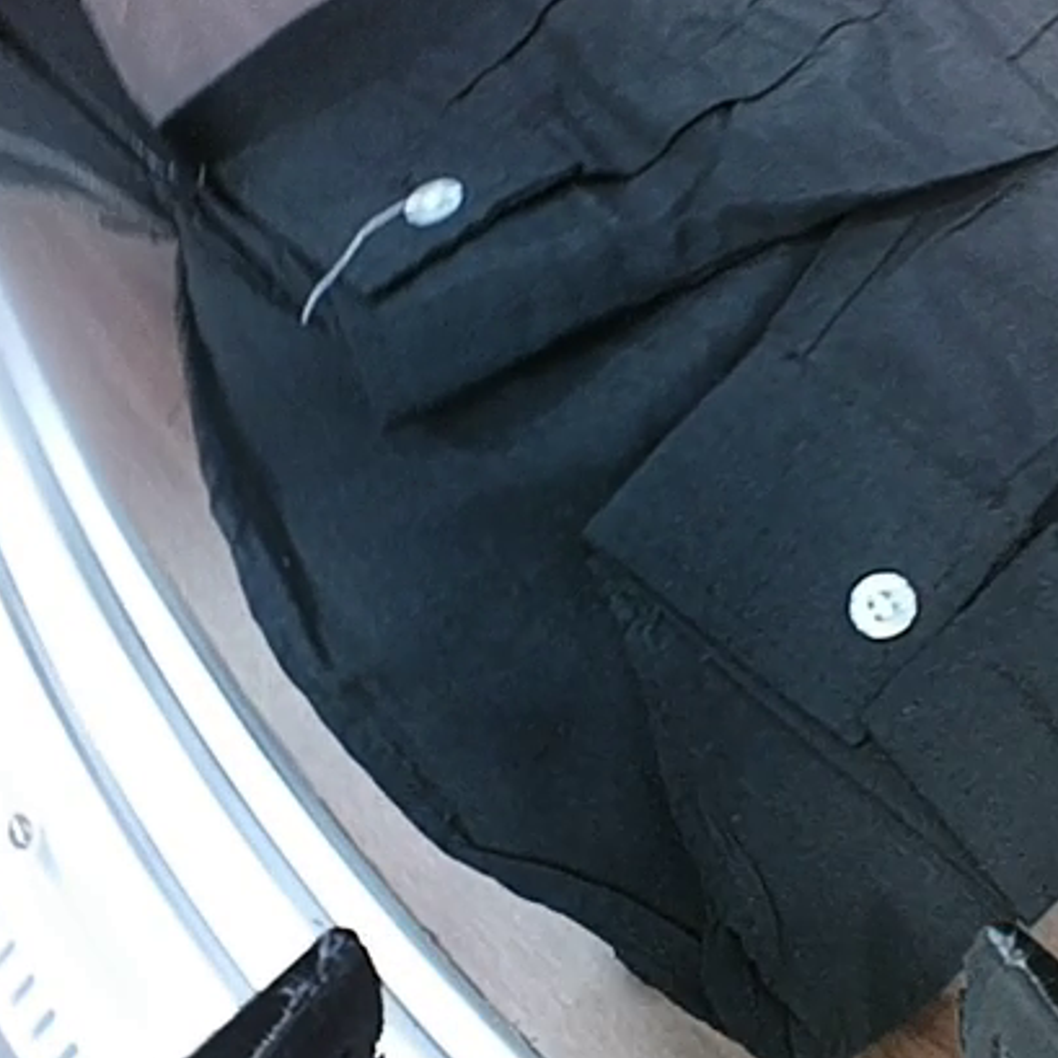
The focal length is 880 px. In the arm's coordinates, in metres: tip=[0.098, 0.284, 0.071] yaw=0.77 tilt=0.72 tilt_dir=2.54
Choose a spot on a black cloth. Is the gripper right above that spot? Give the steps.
Black cloth: pixel (1002, 257)
Spot straight below the gripper: (724, 916)
Gap right in the image ≈ 0.062 m
Gap up in the image ≈ 0.123 m
Image right, in the arm's axes = (cos(yaw), sin(yaw)) = (cos(0.77), sin(0.77)) = (0.718, 0.696)
Image up, in the arm's axes = (-sin(yaw), cos(yaw)) = (-0.696, 0.718)
Move = gap right × image right + gap up × image up = 0.062 × (0.718, 0.696) + 0.123 × (-0.696, 0.718) = (-0.041, 0.131) m
New position = tip + move = (0.098, 0.284) + (-0.041, 0.131) = (0.057, 0.415) m
Length of the move = √((-0.041)² + 0.131²) = 0.137 m
Lined up (within 0.02 m)? 0.137 ≥ 0.02, so no
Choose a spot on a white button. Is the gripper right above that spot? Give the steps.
White button: pixel (883, 601)
Spot straight below the gripper: (724, 916)
Gap right in the image ≈ 0.030 m
Gap up in the image ≈ 0.054 m
Image right, in the arm's axes = (cos(yaw), sin(yaw)) = (cos(0.77), sin(0.77)) = (0.718, 0.696)
Image up, in the arm's axes = (-sin(yaw), cos(yaw)) = (-0.696, 0.718)
Move = gap right × image right + gap up × image up = 0.030 × (0.718, 0.696) + 0.054 × (-0.696, 0.718) = (-0.016, 0.060) m
New position = tip + move = (0.098, 0.284) + (-0.016, 0.060) = (0.082, 0.344) m
Length of the move = √((-0.016)² + 0.060²) = 0.062 m
Lined up (within 0.02 m)? 0.062 ≥ 0.02, so no
